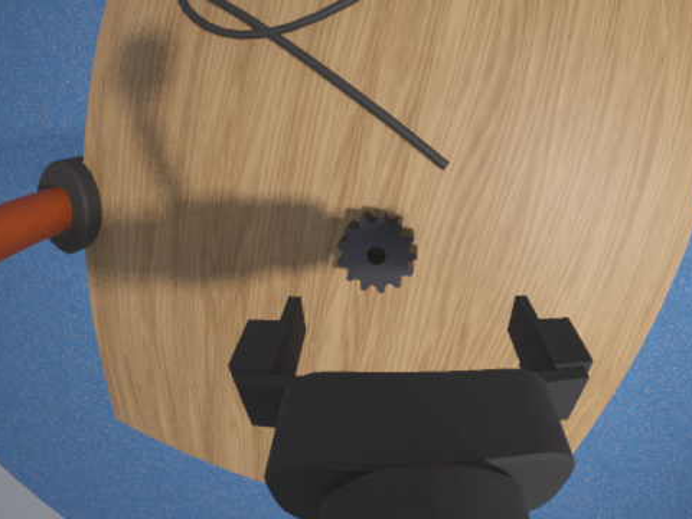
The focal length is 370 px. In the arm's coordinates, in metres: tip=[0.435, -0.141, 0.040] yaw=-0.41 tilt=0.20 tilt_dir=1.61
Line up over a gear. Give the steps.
Gear: pixel (372, 261)
Where the gripper would land: (413, 243)
Gap right in the picture ≈ -0.026 m
Gap up in the picture ≈ -0.008 m
Picture right, in the arm's axes = (cos(yaw), sin(yaw)) = (cos(-0.41), sin(-0.41)) = (0.917, -0.399)
Picture up, in the arm's axes = (-sin(yaw), cos(yaw)) = (0.399, 0.917)
Move = gap right × picture right + gap up × picture up = -0.026 × (0.917, -0.399) + (-0.008) × (0.399, 0.917) = (-0.027, 0.003) m
Target = tip + move = (0.435, -0.141) + (-0.027, 0.003) = (0.408, -0.138) m
Distance to move = √((-0.027)² + 0.003²) = 0.027 m
Lined up before the move (within 0.02 m)? 0.027 ≥ 0.02, so no
